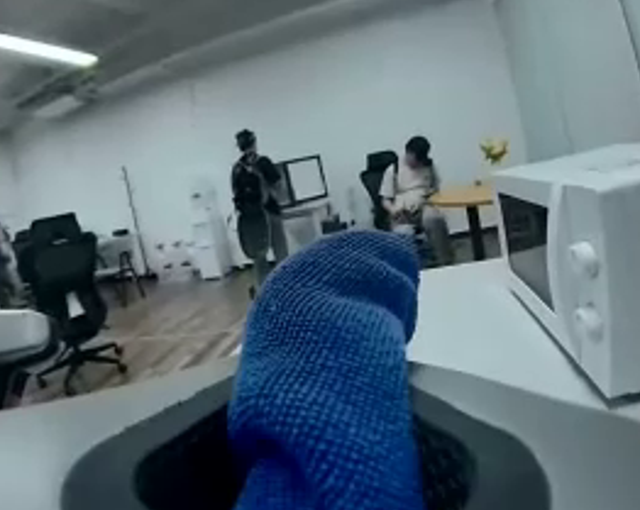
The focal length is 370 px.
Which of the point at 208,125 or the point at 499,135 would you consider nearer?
the point at 499,135

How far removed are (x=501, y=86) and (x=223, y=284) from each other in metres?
3.61

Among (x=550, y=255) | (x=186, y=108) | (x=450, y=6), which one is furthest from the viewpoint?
(x=186, y=108)

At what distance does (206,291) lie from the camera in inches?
155.49

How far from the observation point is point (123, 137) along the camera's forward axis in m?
4.45

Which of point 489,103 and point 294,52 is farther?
point 294,52

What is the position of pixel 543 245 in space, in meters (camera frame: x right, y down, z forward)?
(0.315, -0.003, 0.484)

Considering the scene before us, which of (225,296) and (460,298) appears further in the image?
(225,296)

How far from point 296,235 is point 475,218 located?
205.7 centimetres

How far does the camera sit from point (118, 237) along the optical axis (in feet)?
14.30

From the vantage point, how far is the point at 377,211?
10.936 feet

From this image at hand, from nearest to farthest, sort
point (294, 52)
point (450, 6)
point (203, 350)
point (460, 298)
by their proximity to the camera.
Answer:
1. point (460, 298)
2. point (203, 350)
3. point (450, 6)
4. point (294, 52)

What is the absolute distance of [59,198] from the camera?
16.338 feet

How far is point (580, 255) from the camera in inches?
13.88

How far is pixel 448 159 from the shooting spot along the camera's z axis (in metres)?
3.47

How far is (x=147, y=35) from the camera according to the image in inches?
136.80

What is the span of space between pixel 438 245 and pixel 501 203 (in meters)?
2.14

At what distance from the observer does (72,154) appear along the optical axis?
475.9 cm

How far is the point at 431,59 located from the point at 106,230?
15.391ft

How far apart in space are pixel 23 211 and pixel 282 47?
5.17 m

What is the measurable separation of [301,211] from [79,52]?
8.890 ft

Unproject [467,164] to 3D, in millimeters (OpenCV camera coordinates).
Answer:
(1465, -849, 3425)

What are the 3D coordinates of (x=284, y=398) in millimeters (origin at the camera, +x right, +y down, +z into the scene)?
(-7, 27, 70)
